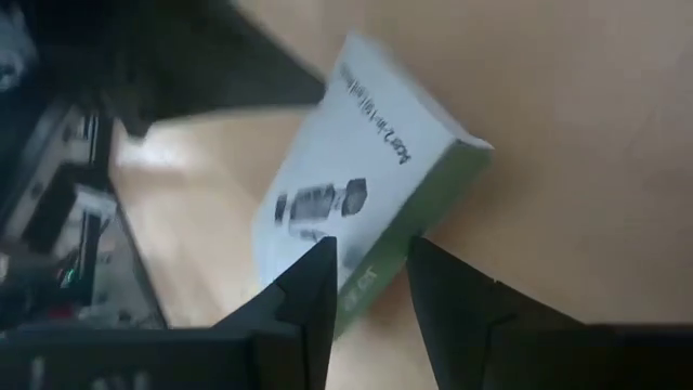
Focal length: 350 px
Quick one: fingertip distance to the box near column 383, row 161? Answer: The fingertips are 2.9 cm from the box near column 383, row 161.
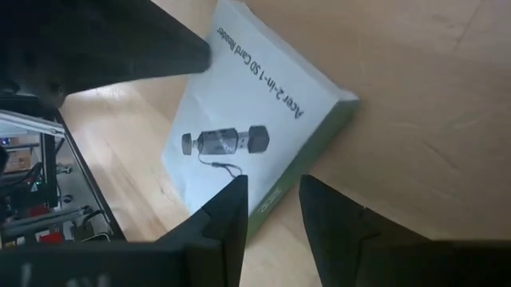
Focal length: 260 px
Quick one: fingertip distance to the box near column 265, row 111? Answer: The fingertips are 3.4 cm from the box near column 265, row 111.
